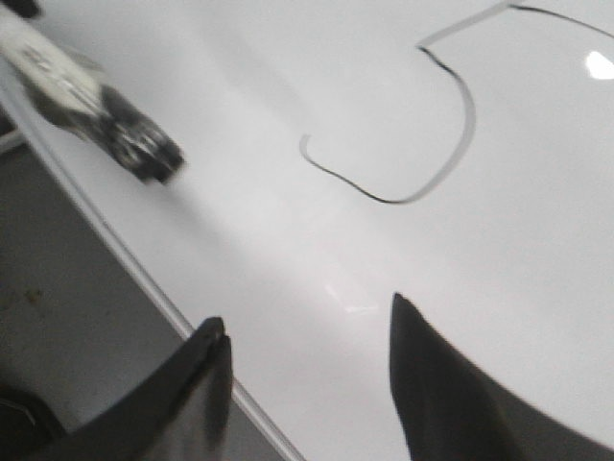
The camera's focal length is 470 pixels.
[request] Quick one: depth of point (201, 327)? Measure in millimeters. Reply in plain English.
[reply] The distance from the camera to point (201, 327) is 107mm.
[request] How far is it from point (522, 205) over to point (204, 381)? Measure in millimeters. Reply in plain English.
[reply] Point (522, 205) and point (204, 381) are 230mm apart.
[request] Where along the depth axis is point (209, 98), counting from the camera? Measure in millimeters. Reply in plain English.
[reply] The z-distance from the camera to point (209, 98) is 356mm.
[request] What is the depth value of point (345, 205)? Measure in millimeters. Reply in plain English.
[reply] Looking through the camera, point (345, 205) is about 319mm away.
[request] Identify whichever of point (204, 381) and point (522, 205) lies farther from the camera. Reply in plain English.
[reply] Out of point (204, 381) and point (522, 205), the one further from the camera is point (522, 205).
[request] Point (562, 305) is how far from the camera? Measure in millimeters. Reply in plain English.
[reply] Point (562, 305) appears at a camera distance of 267mm.
